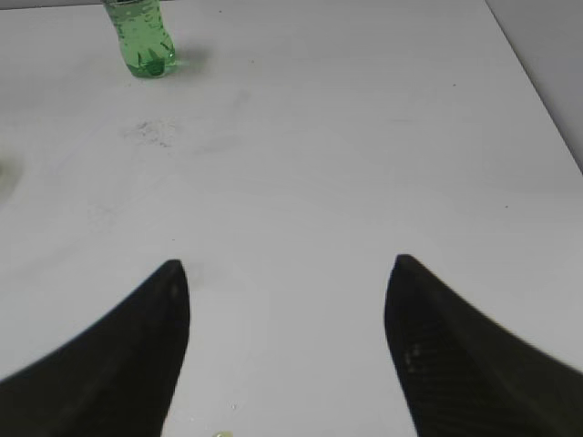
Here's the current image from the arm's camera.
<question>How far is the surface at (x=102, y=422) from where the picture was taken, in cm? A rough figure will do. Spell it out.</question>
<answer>Six centimetres.</answer>
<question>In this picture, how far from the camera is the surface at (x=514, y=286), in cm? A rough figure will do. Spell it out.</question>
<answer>Thirty-six centimetres.</answer>
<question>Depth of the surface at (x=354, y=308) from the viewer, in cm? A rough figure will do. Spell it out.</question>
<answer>Thirty-five centimetres.</answer>
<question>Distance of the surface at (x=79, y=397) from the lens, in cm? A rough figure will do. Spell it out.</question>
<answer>Six centimetres.</answer>
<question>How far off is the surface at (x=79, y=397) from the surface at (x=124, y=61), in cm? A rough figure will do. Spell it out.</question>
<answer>Fifty-three centimetres.</answer>
